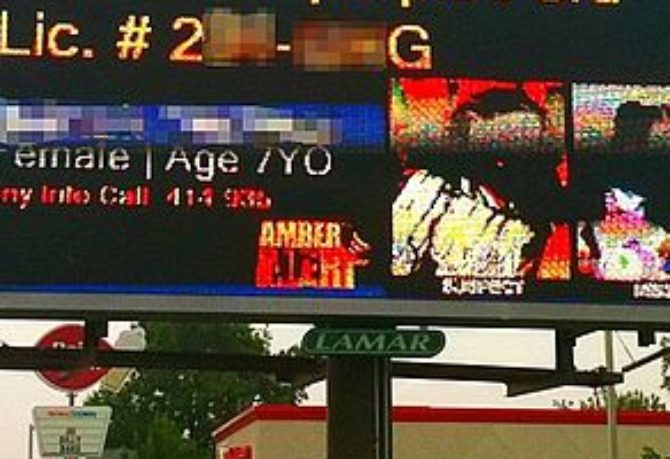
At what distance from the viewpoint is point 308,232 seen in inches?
540

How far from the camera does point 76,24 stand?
1397cm

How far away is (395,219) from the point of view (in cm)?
1392

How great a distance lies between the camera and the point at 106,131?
13.6 metres

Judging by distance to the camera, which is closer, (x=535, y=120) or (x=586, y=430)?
(x=535, y=120)

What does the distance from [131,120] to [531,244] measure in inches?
143

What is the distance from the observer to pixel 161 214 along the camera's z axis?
44.2 feet

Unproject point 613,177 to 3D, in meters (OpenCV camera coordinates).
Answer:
(2.43, -0.45, 14.41)

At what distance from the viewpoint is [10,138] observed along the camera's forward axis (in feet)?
44.3

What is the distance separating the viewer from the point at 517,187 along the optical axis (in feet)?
46.6

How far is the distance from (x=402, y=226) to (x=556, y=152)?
1.56 meters

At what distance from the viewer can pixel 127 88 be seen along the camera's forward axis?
13790 millimetres

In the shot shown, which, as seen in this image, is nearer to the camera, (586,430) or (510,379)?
(510,379)

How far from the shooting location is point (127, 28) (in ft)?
45.8

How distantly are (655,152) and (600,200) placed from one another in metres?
0.74

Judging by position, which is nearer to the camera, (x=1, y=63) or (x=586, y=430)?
(x=1, y=63)

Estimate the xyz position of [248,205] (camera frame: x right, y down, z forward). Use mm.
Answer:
(-730, -206, 13630)

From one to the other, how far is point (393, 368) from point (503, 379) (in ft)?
3.88

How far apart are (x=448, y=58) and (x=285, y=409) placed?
2531cm

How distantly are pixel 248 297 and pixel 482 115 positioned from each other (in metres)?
2.74

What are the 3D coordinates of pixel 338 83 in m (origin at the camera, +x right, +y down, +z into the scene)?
(0.03, -1.28, 14.19)
